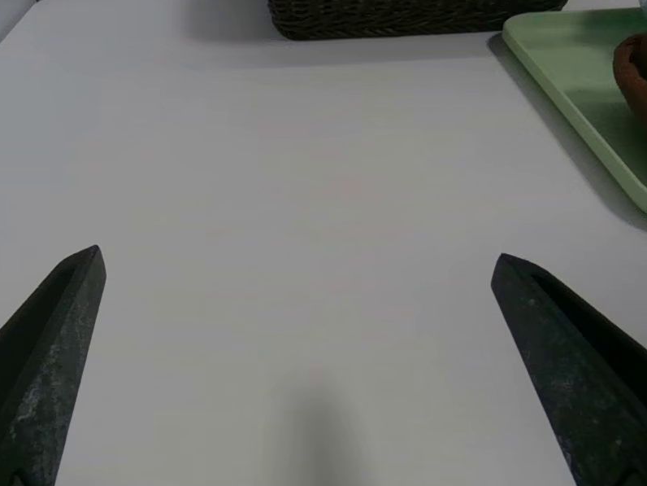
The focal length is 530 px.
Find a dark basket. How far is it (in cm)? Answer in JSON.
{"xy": [317, 10], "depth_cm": 41.4}
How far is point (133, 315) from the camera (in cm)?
23.0
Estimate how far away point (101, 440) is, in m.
0.189
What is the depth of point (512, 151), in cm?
30.1
